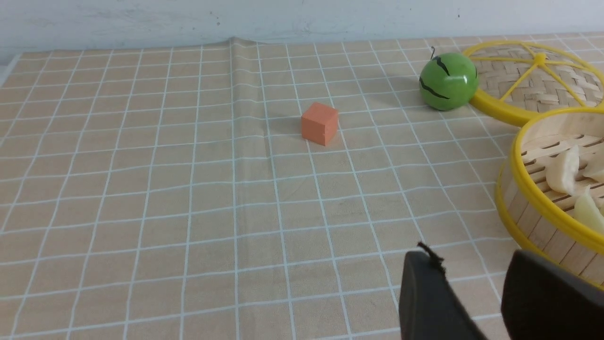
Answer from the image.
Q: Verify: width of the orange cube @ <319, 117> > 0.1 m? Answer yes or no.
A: no
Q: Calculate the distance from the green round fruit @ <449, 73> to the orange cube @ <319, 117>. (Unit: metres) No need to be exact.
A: 0.18 m
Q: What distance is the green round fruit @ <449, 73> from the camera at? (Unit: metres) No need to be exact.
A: 0.55 m
